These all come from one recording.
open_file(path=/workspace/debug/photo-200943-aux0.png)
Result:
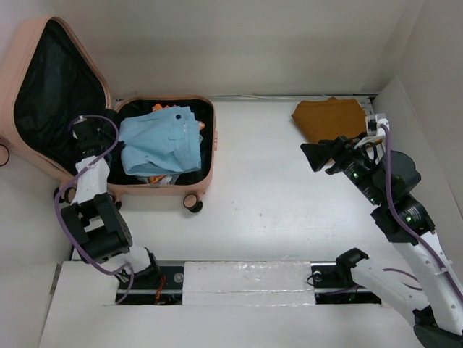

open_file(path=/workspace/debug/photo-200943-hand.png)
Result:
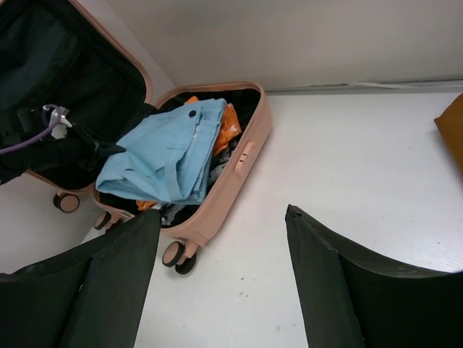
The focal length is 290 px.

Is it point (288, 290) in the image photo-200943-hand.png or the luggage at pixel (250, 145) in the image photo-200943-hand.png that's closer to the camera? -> Point (288, 290) in the image photo-200943-hand.png
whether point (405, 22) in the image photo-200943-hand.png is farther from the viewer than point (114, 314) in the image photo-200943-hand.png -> Yes
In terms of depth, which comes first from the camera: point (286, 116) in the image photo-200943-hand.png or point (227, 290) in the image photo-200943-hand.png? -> Point (227, 290) in the image photo-200943-hand.png
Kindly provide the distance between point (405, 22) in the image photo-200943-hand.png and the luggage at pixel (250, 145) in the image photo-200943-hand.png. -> 15.0 inches
